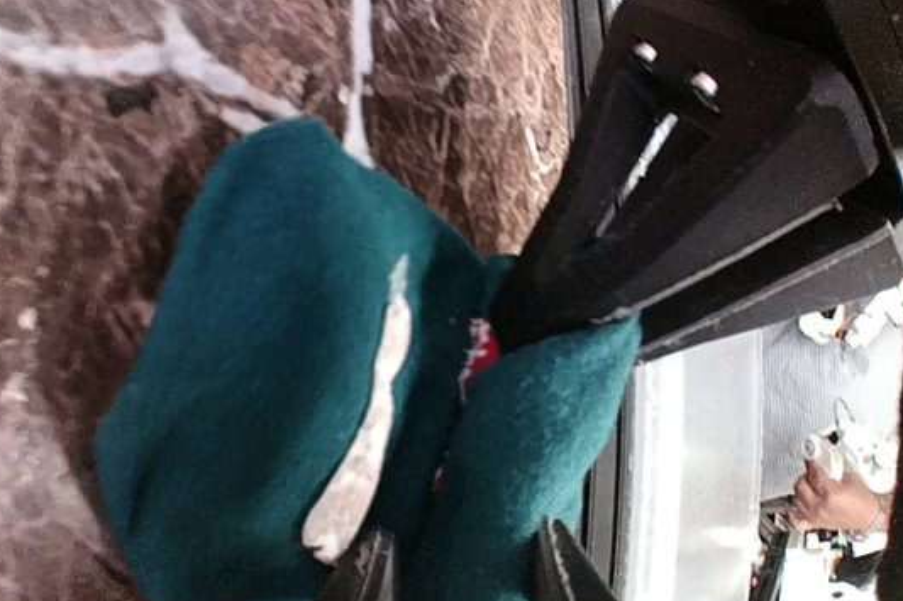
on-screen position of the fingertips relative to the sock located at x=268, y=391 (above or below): below
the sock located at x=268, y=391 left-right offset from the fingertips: left 1 in
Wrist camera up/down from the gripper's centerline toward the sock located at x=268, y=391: up
